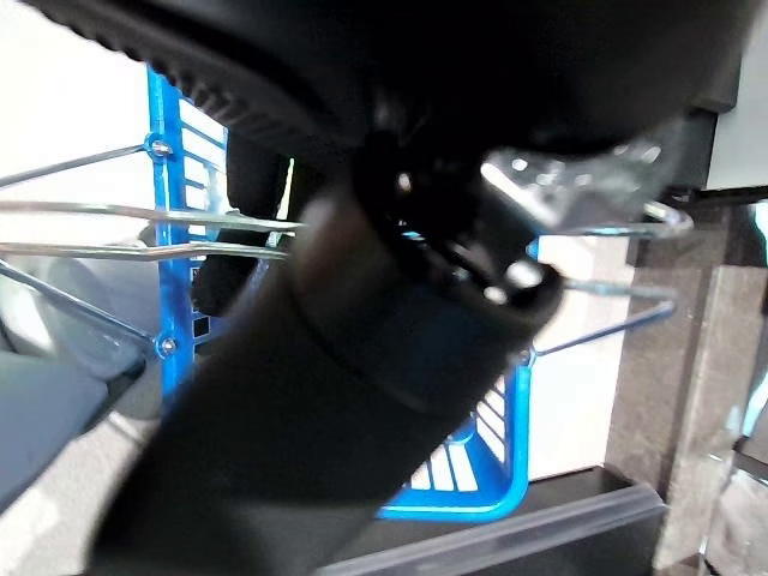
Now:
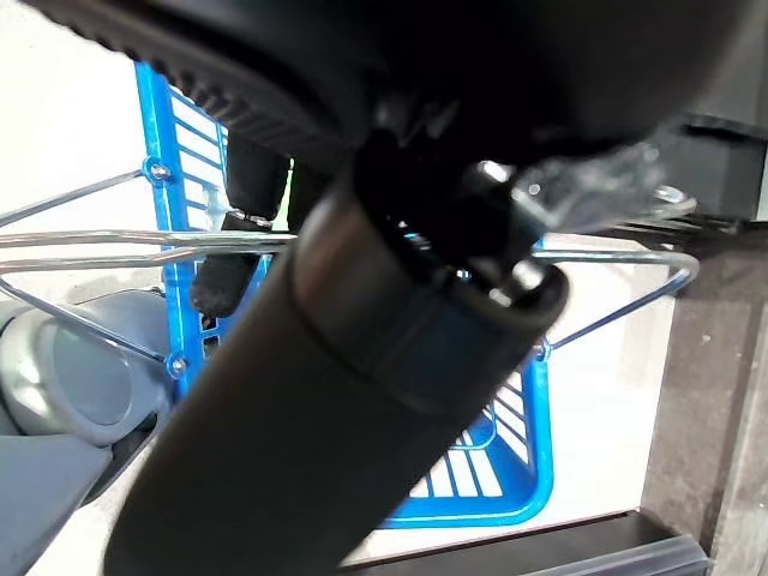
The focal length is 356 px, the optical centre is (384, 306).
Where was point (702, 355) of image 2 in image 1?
[658, 318]
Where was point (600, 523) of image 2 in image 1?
[570, 478]
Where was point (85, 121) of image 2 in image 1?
[52, 85]
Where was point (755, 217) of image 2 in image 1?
[705, 186]
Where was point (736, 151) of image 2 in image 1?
[690, 122]
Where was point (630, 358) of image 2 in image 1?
[593, 323]
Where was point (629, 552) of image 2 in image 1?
[592, 500]
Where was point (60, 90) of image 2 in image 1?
[26, 54]
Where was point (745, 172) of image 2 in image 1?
[697, 143]
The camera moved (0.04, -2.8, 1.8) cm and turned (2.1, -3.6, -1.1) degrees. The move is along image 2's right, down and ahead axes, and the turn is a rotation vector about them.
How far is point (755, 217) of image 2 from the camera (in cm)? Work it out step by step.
In image 1: (705, 186)
Lens distortion: too large to triangulate
Depth by eye ≈ 50.9 cm
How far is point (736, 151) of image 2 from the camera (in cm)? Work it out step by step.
In image 1: (690, 122)
Lens distortion: too large to triangulate
Depth by eye ≈ 47.7 cm
